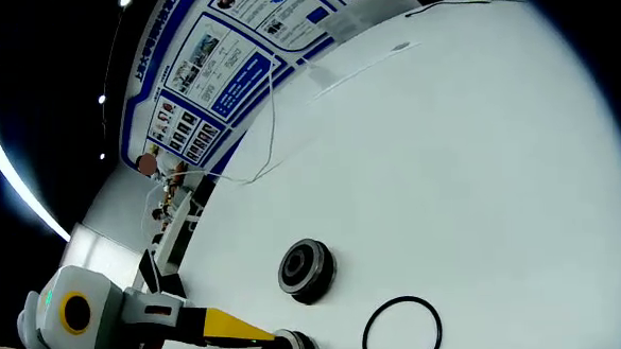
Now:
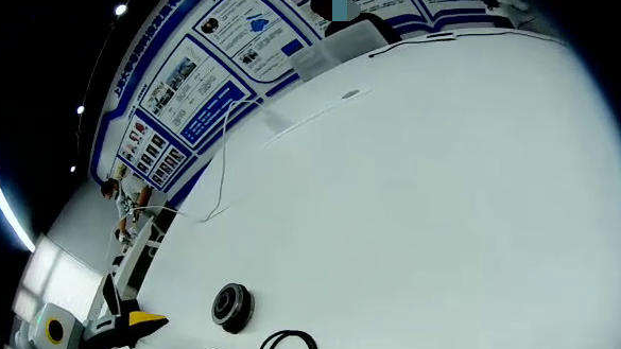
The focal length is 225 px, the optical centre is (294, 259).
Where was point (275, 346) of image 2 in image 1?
[373, 320]
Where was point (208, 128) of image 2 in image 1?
[240, 101]
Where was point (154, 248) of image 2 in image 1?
[194, 223]
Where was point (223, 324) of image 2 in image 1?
[296, 292]
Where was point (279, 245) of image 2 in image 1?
[361, 193]
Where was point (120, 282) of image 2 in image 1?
[161, 259]
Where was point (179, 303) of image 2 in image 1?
[231, 275]
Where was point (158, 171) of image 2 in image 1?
[192, 147]
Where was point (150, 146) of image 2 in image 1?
[181, 124]
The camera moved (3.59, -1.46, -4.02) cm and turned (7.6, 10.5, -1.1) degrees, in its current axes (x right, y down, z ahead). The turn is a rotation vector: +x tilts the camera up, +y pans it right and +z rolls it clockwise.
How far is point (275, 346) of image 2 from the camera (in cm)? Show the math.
Match in image 1: (373, 320)
Lens distortion: too large to triangulate
Estimated depth ≈ 15.6 cm
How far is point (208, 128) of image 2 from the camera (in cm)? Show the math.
Match in image 1: (240, 101)
Lens distortion: too large to triangulate
Estimated depth ≈ 211.8 cm
